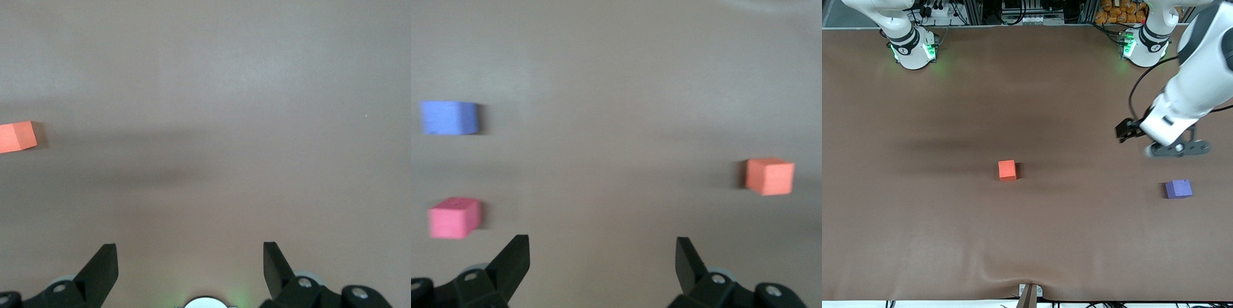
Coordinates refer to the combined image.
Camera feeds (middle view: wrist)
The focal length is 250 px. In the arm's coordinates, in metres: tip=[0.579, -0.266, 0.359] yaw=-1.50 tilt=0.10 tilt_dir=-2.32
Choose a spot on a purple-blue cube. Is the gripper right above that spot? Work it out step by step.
Purple-blue cube: at (449, 118)
Going straight down, the gripper lands at: (602, 159)
Error right in the picture ≈ -0.265 m
Error up in the picture ≈ 0.091 m
Picture right, in the arm's axes = (cos(yaw), sin(yaw)) = (cos(-1.50), sin(-1.50)) = (0.071, -0.997)
Picture up, in the arm's axes = (-sin(yaw), cos(yaw)) = (0.997, 0.071)
Move = error right × picture right + error up × picture up = -0.265 × (0.071, -0.997) + 0.091 × (0.997, 0.071) = (0.072, 0.271) m
Goal = tip + move = (0.579, -0.266) + (0.072, 0.271) = (0.651, 0.005) m
Length of the move = √(0.072² + 0.271²) = 0.280 m
Lined up (within 0.02 m)? 0.280 ≥ 0.02, so no
